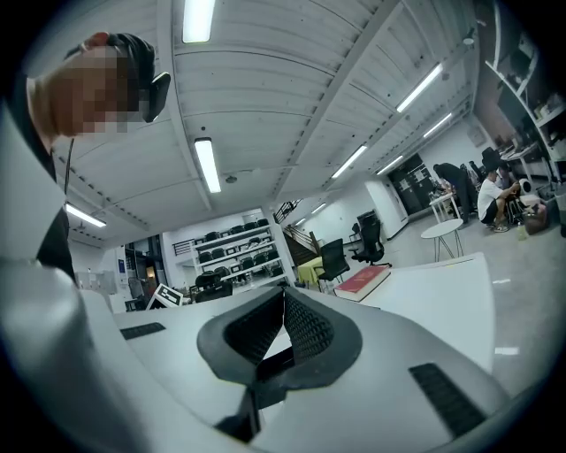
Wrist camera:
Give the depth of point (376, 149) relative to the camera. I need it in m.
3.50 m
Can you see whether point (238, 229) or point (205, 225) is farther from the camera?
point (205, 225)
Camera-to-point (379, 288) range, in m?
0.51 m
